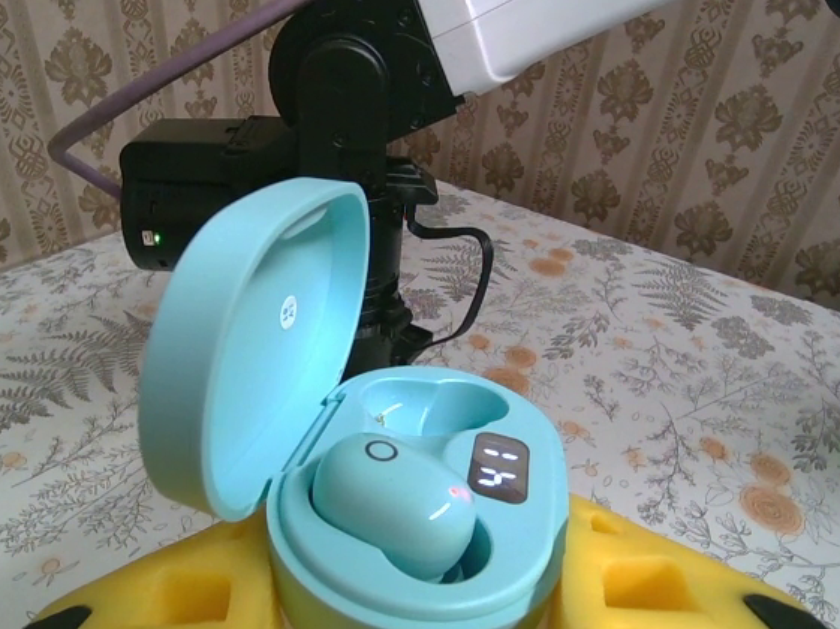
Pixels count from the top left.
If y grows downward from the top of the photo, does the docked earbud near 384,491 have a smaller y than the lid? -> no
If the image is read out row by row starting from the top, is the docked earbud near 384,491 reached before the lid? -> no
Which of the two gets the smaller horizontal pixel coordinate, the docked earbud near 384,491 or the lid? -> the lid
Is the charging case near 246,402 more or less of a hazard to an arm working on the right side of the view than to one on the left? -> less
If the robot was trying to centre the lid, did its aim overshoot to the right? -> yes
